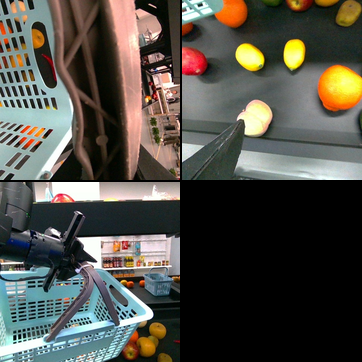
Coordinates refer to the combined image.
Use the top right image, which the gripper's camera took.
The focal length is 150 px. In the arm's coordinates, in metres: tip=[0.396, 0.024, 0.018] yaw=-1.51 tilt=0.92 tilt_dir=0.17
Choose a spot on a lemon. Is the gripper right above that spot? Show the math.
Lemon: at (250, 57)
Spot straight below the gripper: (310, 142)
Gap right in the image ~ -0.141 m
Gap up in the image ~ 0.200 m
Image right, in the arm's axes = (cos(yaw), sin(yaw)) = (cos(-1.51), sin(-1.51)) = (0.061, -0.998)
Image up, in the arm's axes = (-sin(yaw), cos(yaw)) = (0.998, 0.061)
Move = gap right * image right + gap up * image up = -0.141 * (0.061, -0.998) + 0.200 * (0.998, 0.061) = (0.191, 0.153) m
Target = tip + move = (0.396, 0.024) + (0.191, 0.153) = (0.587, 0.177) m
Distance to move = sqrt(0.191**2 + 0.153**2) = 0.245 m
Lined up (within 0.02 m)? 0.245 >= 0.02, so no
